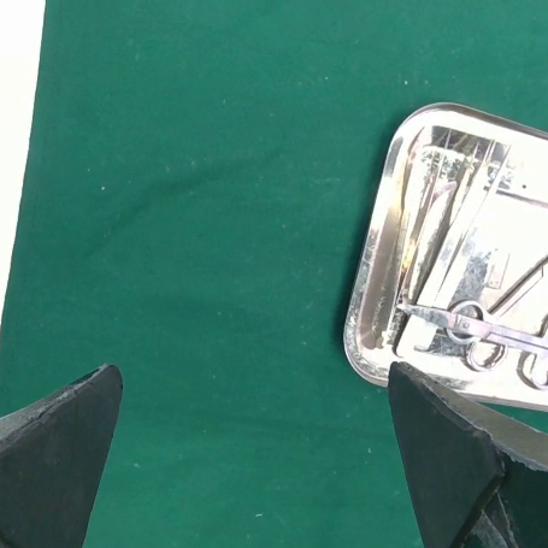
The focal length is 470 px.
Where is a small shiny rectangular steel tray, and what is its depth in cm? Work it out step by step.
Location: (483, 195)
Edges: (496, 401), (538, 131)
Size in pixels = √((538 − 496)² + (401 − 131)²) = 273 px
Real size ≈ 17.1 cm
Distance from the camera = focal length × real size / size in pixels = 470 × 17.1 / 273 = 29.4 cm
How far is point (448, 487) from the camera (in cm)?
9.9
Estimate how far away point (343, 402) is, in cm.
28.7
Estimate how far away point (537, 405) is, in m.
0.314
